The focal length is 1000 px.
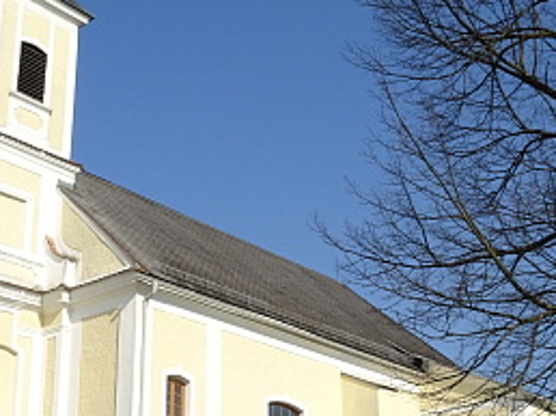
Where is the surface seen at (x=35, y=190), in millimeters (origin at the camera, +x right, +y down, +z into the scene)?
(-6344, -446, 26314)

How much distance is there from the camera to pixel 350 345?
30.0m

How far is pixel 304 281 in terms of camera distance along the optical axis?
3636 cm

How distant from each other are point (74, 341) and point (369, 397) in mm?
9453

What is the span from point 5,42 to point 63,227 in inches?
209

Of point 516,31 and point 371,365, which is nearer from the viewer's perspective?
point 516,31

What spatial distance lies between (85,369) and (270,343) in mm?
5480

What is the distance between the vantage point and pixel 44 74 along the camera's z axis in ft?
91.5

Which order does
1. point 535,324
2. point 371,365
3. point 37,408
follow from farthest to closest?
1. point 371,365
2. point 37,408
3. point 535,324

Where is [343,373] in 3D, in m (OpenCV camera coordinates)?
(1.95, 4.94, 29.64)

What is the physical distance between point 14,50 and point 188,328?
9097mm

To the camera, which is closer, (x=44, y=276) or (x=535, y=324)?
(x=535, y=324)

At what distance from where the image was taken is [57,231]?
86.1 ft

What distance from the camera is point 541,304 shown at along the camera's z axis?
801 centimetres

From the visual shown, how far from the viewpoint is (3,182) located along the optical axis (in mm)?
25581

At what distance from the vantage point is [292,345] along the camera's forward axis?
91.5 feet

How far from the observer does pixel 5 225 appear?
2536 cm

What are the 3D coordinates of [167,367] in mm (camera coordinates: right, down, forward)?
(-2615, 3761, 23598)

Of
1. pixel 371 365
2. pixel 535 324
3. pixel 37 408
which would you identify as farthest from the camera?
pixel 371 365

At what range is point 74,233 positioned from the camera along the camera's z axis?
84.8 ft

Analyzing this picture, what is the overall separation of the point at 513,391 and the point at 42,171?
20.2 m

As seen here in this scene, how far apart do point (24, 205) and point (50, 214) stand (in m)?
0.76

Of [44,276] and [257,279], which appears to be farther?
[257,279]
